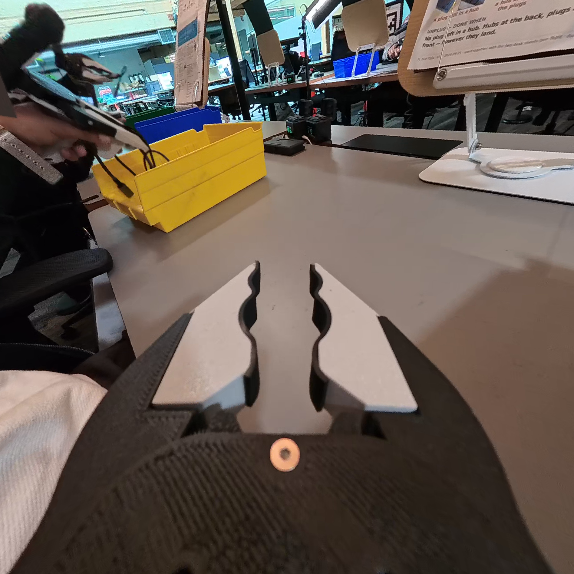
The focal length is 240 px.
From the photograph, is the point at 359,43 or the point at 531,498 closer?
the point at 531,498

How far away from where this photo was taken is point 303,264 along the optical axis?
0.31 meters

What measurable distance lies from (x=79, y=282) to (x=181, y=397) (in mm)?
386

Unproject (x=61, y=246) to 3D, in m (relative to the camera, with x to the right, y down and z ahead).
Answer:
(-0.809, -0.144, 0.873)

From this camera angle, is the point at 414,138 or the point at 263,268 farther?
the point at 414,138

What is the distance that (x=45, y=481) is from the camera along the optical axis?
0.566 feet

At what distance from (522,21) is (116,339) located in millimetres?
989

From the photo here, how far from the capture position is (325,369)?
0.238 feet

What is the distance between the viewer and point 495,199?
334 millimetres

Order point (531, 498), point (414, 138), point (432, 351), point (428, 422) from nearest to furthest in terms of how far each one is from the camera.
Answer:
point (428, 422) < point (531, 498) < point (432, 351) < point (414, 138)

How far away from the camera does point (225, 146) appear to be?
1.459ft

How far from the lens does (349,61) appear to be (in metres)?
1.82

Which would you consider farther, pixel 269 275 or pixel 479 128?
pixel 479 128

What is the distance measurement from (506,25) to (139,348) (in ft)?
1.69

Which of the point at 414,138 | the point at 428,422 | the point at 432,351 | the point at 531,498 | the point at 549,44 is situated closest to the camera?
the point at 428,422

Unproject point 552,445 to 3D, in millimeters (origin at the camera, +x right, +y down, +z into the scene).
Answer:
(156, 93, 144)

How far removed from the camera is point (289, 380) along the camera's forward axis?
0.658 feet

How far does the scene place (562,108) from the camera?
1545mm

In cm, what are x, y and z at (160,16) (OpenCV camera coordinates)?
(-244.3, -523.6, 470.0)

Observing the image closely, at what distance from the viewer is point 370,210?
37.4cm

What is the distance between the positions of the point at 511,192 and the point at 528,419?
0.32m

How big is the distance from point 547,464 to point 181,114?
1242 mm

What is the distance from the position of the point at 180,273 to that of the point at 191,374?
296 mm
